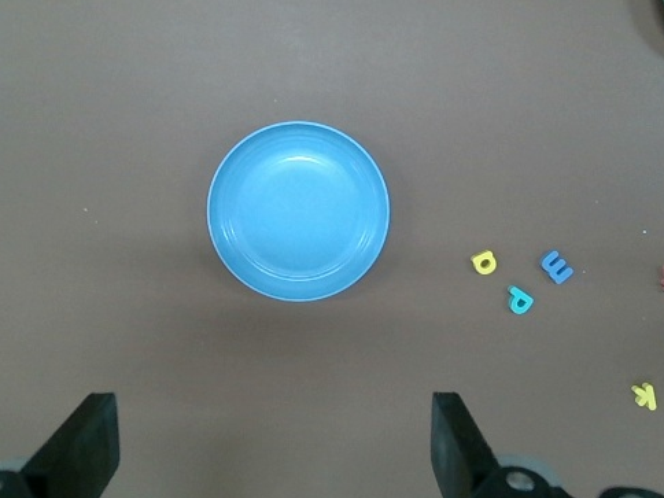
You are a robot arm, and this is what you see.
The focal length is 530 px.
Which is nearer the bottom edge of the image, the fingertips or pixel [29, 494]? pixel [29, 494]
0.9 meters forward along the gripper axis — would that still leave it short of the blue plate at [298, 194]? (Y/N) N
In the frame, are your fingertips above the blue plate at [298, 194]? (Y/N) N
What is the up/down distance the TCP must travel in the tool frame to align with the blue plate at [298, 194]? up by 0.03 meters
